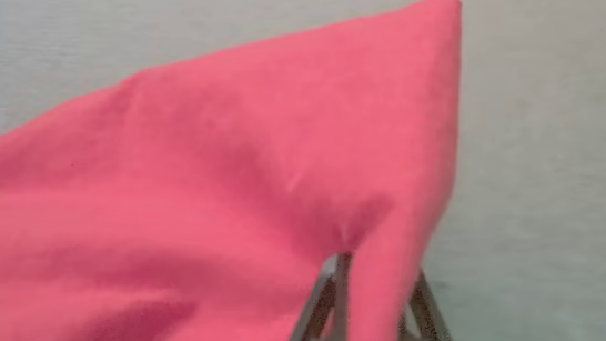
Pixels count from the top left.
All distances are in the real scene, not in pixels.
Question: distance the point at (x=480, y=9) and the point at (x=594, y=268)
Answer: distance from the point at (x=480, y=9) to the point at (x=594, y=268) is roughly 17.1 cm

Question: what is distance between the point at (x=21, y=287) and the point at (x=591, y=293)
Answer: Straight-line distance, the point at (x=21, y=287) to the point at (x=591, y=293): 15.6 cm.

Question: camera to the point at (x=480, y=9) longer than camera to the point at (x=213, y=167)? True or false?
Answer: True

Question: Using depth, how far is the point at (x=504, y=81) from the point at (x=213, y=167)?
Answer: The estimated distance from the point at (x=213, y=167) to the point at (x=504, y=81) is 15.8 cm.

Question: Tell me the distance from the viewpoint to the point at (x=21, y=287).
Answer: From the lens, the point at (x=21, y=287) is about 11.4 cm away.

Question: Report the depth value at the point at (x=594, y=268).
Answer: The distance between the camera and the point at (x=594, y=268) comes out to 16.8 cm.

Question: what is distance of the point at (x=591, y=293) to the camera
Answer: Seen from the camera, the point at (x=591, y=293) lies at a depth of 16.2 cm.

